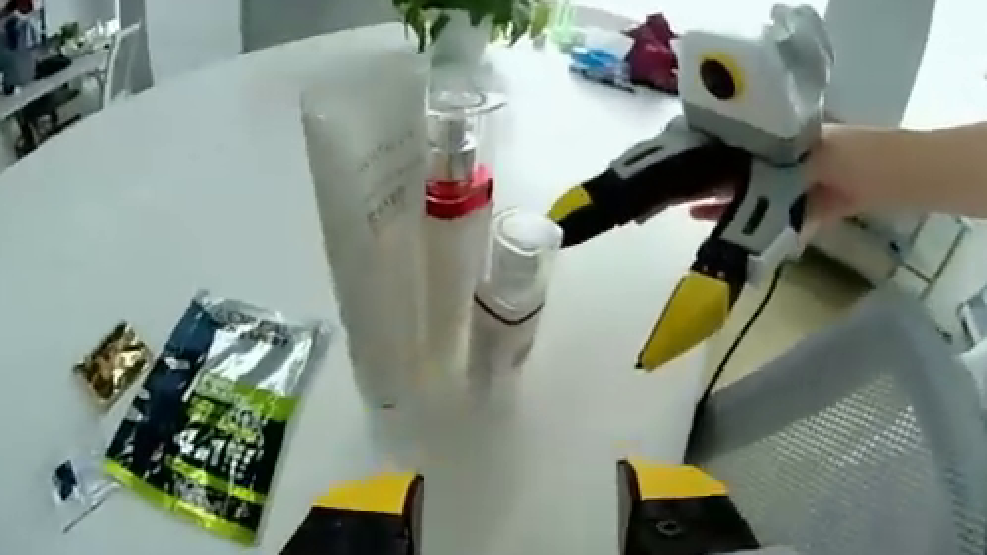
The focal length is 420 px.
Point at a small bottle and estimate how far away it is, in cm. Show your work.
Pixel: (512, 292)
Edge pixels: (477, 292), (542, 309)
Apparent span = √((542 - 477)² + (309 - 292)²) = 67 px
True span ≈ 3.1 cm
Distance from the camera = focal length × true span / apparent span = 420 × 3.1 / 67 = 19.4 cm
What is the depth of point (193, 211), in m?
0.350
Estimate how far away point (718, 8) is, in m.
1.682
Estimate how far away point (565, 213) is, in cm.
22.5
